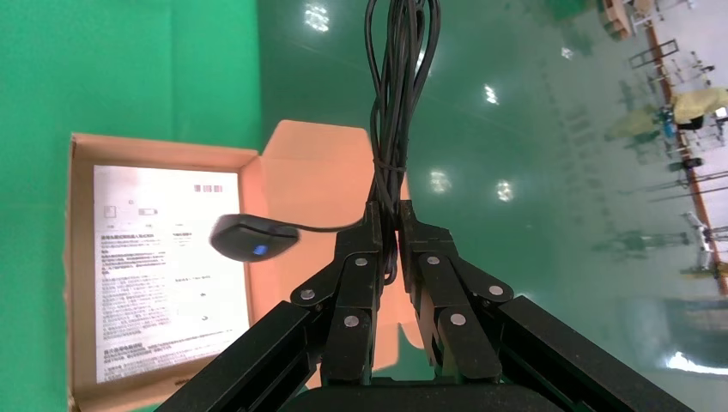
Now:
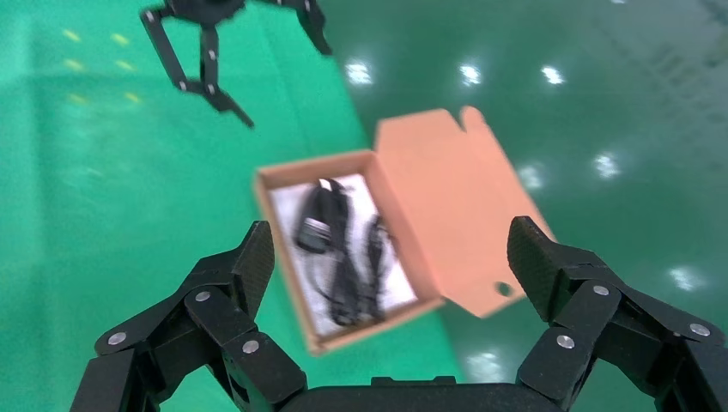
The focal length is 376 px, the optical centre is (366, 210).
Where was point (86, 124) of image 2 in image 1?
out of view
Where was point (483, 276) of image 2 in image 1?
hidden
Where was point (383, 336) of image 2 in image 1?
hidden
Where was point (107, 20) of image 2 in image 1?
out of view
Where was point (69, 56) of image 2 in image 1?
out of view
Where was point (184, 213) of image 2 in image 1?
out of view
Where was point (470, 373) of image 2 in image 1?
out of view
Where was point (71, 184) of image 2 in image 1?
out of view
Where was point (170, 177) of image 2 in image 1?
out of view
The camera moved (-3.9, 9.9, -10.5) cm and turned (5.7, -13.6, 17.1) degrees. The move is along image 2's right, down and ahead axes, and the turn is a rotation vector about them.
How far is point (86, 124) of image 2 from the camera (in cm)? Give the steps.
In image 1: out of view, so can't triangulate
Depth ≈ 48.5 cm
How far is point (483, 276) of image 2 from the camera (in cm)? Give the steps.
In image 1: hidden, so can't triangulate
Depth ≈ 54.3 cm
